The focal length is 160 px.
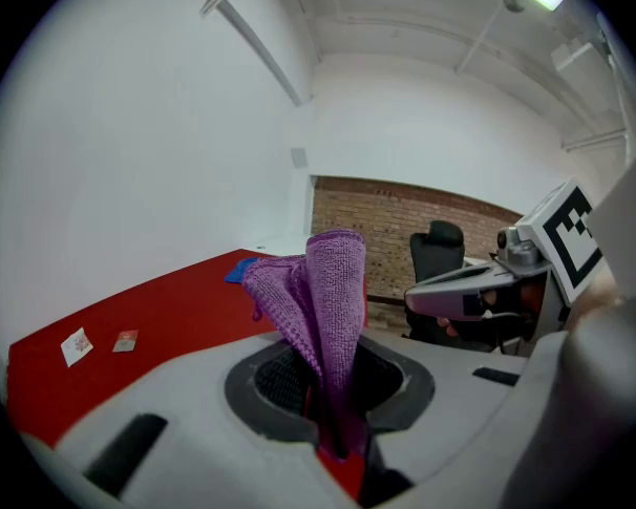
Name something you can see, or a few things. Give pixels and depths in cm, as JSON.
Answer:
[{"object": "purple cloth", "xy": [324, 296], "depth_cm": 8.1}]

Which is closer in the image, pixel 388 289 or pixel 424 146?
pixel 424 146

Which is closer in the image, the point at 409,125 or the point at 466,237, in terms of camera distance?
the point at 409,125

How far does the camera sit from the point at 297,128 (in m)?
1.409

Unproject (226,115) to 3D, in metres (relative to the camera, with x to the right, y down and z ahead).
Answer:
(-0.513, -0.751, 0.625)

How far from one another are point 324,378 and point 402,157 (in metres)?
1.987

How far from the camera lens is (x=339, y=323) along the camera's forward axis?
7.8cm

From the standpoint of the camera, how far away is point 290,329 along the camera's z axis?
0.083m

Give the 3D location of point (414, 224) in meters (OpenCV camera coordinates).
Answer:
(1.143, -0.359, 1.680)

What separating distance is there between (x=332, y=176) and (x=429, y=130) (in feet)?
4.259

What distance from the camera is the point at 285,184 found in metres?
1.480

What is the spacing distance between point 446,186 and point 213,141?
210.9 centimetres

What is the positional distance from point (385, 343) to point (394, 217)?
192.7 cm

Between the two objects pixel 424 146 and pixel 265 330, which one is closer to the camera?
pixel 265 330

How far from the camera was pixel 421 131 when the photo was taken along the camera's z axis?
51.04 inches

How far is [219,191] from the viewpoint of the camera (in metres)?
0.764

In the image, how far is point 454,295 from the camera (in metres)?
0.107

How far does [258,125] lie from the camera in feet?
2.926
